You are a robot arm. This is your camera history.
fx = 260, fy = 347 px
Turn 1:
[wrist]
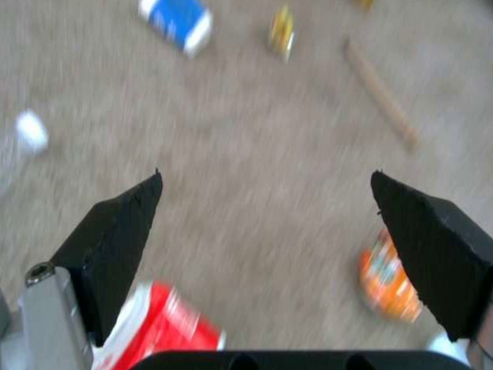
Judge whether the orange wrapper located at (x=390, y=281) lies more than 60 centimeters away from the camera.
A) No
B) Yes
A) No

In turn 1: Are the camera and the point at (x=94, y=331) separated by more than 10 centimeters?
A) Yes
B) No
B) No

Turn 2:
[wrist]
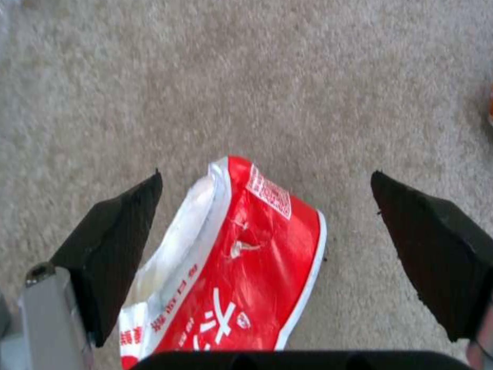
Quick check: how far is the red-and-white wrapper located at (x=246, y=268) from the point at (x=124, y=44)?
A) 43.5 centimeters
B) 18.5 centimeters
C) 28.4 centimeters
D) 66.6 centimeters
B) 18.5 centimeters

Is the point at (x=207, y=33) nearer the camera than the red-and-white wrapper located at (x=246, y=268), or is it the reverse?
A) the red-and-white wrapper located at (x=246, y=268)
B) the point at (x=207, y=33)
A) the red-and-white wrapper located at (x=246, y=268)

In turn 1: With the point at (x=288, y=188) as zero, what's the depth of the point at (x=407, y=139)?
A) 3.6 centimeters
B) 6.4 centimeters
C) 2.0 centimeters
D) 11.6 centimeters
D) 11.6 centimeters

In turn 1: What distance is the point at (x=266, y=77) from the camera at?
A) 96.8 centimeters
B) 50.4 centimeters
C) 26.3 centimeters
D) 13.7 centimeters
B) 50.4 centimeters

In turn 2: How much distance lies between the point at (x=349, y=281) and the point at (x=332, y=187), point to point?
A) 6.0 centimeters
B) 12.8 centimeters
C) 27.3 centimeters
A) 6.0 centimeters

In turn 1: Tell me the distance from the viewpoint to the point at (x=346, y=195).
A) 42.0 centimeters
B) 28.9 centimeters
A) 42.0 centimeters

